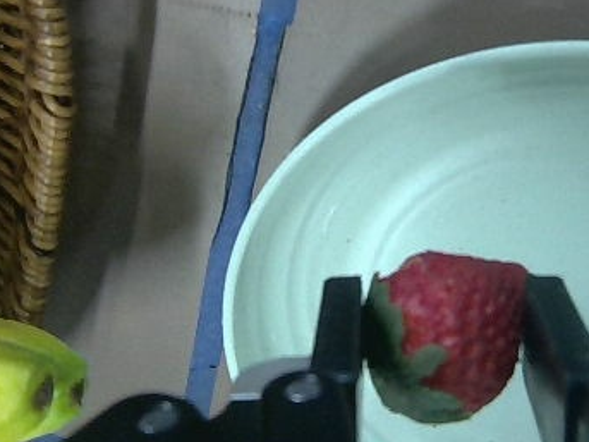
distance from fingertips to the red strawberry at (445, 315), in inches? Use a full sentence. The separation between the fingertips and the red strawberry at (445, 315) measures 0.8 inches.
